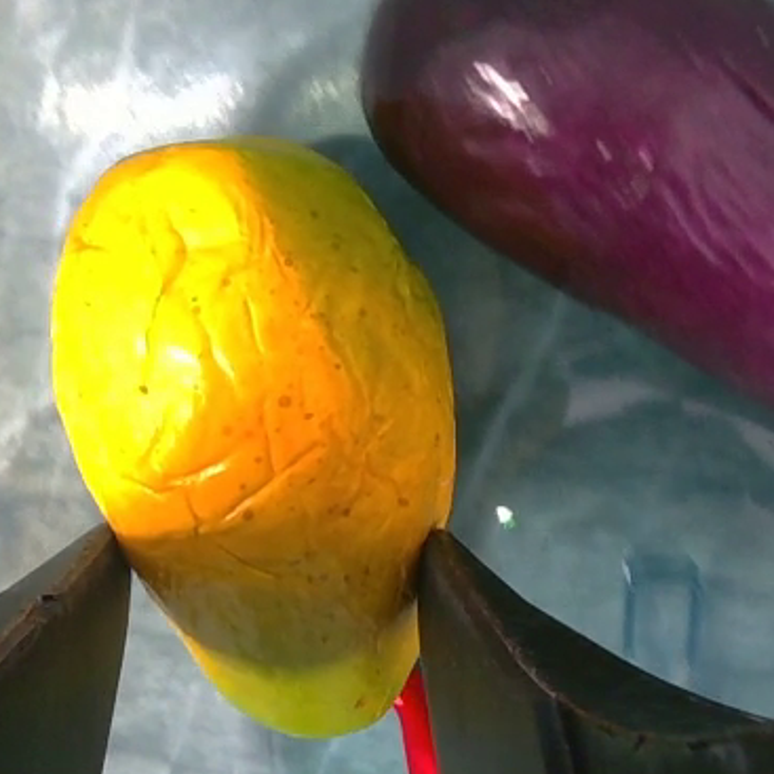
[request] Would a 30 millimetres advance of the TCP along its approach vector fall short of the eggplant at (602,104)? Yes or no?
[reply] No
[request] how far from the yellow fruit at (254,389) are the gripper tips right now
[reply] I'd put it at 2 inches.
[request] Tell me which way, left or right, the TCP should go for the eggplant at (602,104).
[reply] Right!
